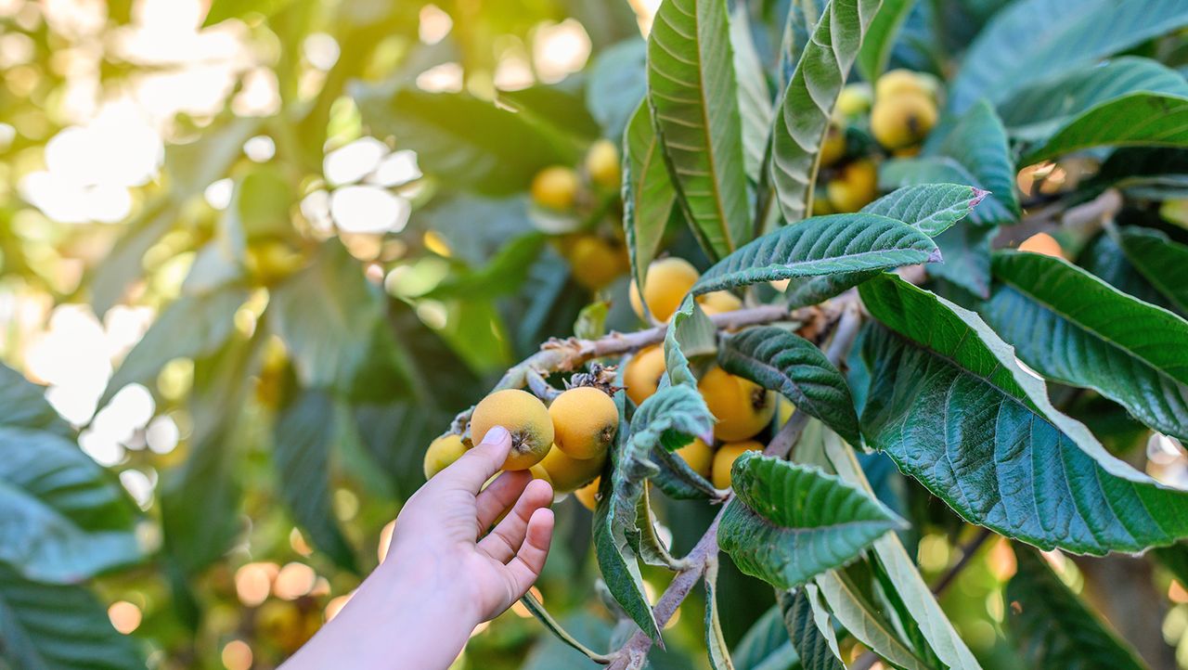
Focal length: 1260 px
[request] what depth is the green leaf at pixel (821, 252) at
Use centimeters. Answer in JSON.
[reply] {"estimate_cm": 52.9}
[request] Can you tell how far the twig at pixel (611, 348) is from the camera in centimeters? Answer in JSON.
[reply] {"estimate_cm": 59.8}
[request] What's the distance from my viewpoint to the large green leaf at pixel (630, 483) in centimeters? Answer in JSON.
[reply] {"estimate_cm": 48.9}
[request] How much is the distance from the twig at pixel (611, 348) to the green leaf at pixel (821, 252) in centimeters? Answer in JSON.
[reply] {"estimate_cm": 11.9}
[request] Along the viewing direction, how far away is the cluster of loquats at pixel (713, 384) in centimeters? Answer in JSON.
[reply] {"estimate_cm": 60.7}
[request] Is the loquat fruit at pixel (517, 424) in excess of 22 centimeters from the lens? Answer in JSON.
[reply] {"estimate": true}
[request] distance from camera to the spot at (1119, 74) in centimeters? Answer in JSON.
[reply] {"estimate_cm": 72.3}
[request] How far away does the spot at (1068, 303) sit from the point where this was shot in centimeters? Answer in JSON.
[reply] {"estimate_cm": 62.7}
